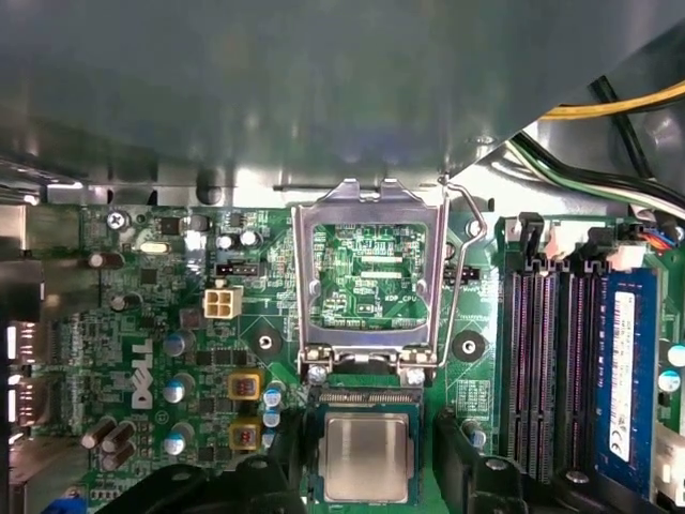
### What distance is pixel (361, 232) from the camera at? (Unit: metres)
0.156 m

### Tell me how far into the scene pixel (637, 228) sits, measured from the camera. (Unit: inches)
5.8 in

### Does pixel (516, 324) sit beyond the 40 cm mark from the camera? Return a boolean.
False

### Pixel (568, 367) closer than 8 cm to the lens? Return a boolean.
False

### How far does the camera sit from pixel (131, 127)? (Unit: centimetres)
8.6 cm

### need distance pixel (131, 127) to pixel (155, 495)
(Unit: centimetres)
7.6 cm

